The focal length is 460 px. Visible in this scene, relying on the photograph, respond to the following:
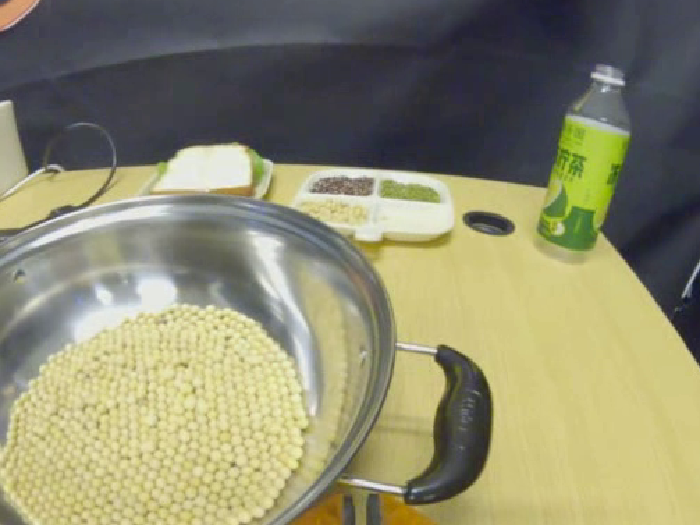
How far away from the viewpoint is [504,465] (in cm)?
19.9

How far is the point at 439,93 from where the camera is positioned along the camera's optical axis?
2.206 feet

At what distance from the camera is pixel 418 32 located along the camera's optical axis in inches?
24.40

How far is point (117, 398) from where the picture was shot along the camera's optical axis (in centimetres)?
21.0

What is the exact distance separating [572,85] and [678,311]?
1.928 ft

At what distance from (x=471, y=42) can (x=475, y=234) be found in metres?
0.412

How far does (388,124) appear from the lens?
707 millimetres

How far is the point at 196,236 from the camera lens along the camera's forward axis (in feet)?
0.934

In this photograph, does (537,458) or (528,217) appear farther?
(528,217)

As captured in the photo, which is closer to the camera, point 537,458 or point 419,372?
point 537,458

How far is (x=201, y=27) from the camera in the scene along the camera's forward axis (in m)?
0.625

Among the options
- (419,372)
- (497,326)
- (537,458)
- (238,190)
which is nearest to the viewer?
(537,458)

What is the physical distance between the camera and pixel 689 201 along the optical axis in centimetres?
66.3

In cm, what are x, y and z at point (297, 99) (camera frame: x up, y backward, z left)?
(30.6, -69.2, 8.6)

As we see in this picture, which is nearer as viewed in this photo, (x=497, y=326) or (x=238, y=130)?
(x=497, y=326)

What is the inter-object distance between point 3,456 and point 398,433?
0.223 m

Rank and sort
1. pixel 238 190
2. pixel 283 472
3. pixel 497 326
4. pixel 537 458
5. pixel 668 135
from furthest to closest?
1. pixel 668 135
2. pixel 238 190
3. pixel 497 326
4. pixel 537 458
5. pixel 283 472

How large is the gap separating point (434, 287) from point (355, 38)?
1.697ft

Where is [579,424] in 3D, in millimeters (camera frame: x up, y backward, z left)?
(-103, -222, -136)

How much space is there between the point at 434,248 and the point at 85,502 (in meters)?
0.359

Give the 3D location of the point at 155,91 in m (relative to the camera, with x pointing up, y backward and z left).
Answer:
(0.350, -0.679, 0.333)

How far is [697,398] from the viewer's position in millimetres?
233

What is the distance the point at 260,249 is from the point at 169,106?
1.909 feet
